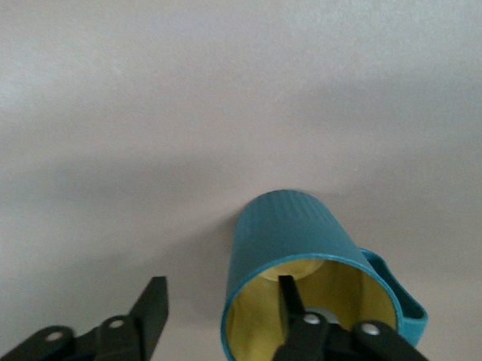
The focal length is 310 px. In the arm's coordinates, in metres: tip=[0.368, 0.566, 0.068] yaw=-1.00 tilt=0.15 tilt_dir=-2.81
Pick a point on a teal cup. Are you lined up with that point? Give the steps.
Teal cup: pixel (287, 234)
Where the gripper would land: (223, 288)
Gap right in the picture ≈ 0.032 m
Gap up in the picture ≈ 0.035 m
Picture right, in the arm's axes = (cos(yaw), sin(yaw)) = (cos(-1.00), sin(-1.00)) = (0.540, -0.841)
Picture up, in the arm's axes = (-sin(yaw), cos(yaw)) = (0.841, 0.540)
Move = gap right × picture right + gap up × picture up = 0.032 × (0.540, -0.841) + 0.035 × (0.841, 0.540) = (0.047, -0.008) m
New position = tip + move = (0.368, 0.566) + (0.047, -0.008) = (0.415, 0.558) m
Distance to move = √(0.047² + (-0.008)²) = 0.048 m
Lined up (within 0.02 m)? 0.048 ≥ 0.02, so no
